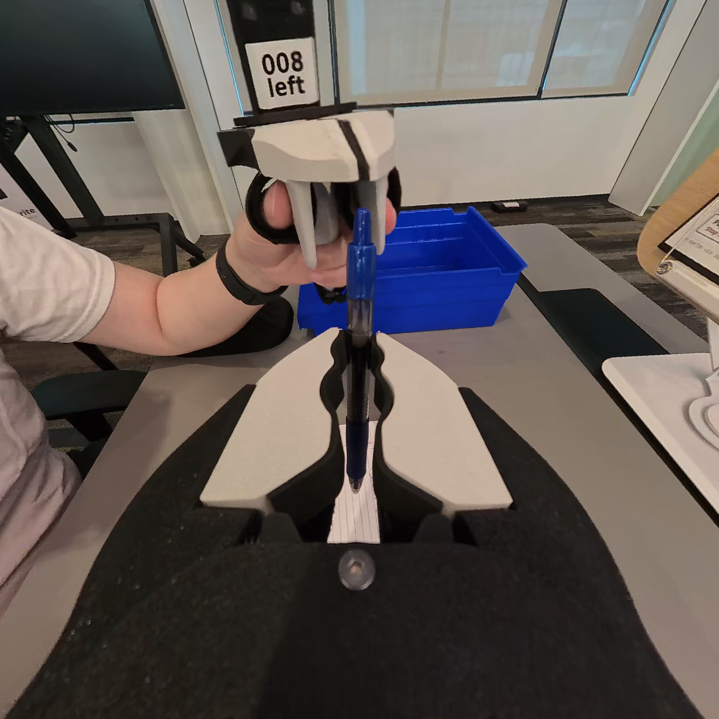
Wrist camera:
Along the camera's viewing axis, point (36, 76) is 108 cm out.
The distance from point (101, 117) to point (212, 23) is 105 cm.
For point (169, 588) versus point (123, 73), closer to the camera is point (169, 588).
From where the picture was taken, point (101, 117) is about 218 cm away.
Of the two, point (212, 23) and point (446, 145), the farther is point (446, 145).
